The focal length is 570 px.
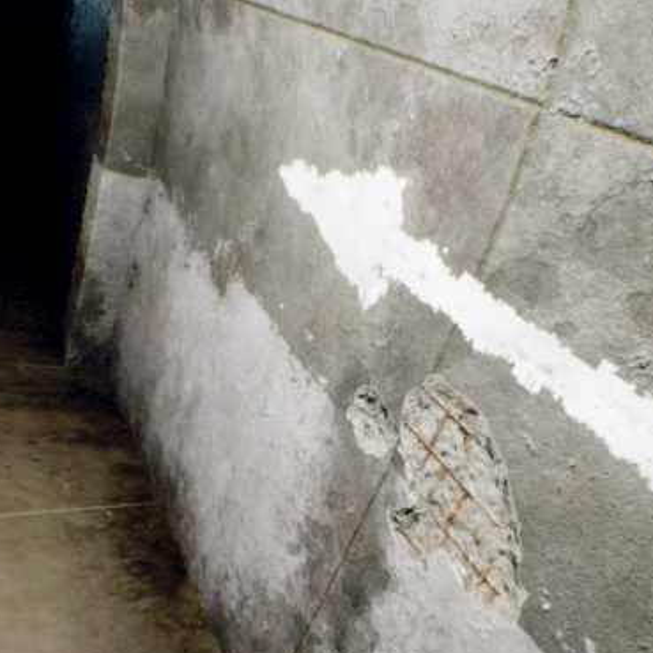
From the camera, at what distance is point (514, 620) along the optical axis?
1172 mm

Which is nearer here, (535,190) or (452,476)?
(535,190)

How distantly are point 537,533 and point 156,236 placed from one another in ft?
8.75

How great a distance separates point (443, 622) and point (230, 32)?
2.36 metres

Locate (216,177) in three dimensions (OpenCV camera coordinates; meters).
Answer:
(-0.46, -0.63, 2.66)

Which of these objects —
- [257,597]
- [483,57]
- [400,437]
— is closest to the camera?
[483,57]

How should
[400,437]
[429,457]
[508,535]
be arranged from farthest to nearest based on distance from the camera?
1. [400,437]
2. [429,457]
3. [508,535]

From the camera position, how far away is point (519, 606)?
1.17 metres

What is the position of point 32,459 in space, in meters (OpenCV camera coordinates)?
(-1.42, 0.67, 2.93)

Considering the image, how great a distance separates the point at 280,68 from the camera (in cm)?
218

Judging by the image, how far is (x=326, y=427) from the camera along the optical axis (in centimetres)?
184

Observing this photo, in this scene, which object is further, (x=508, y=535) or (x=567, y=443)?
(x=508, y=535)

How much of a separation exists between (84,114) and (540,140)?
4316mm

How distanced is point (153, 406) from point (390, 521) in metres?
1.91

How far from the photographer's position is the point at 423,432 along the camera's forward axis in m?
1.47

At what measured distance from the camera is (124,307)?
11.9 ft

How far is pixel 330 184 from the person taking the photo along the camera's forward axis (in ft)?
6.24

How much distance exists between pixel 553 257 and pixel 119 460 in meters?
2.67

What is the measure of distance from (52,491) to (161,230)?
4.62ft

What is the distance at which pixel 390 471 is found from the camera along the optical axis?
5.13 ft

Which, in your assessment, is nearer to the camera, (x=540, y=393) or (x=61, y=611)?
(x=540, y=393)

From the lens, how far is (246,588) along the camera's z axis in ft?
7.06

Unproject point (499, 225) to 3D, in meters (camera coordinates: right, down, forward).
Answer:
(0.40, -0.23, 1.29)
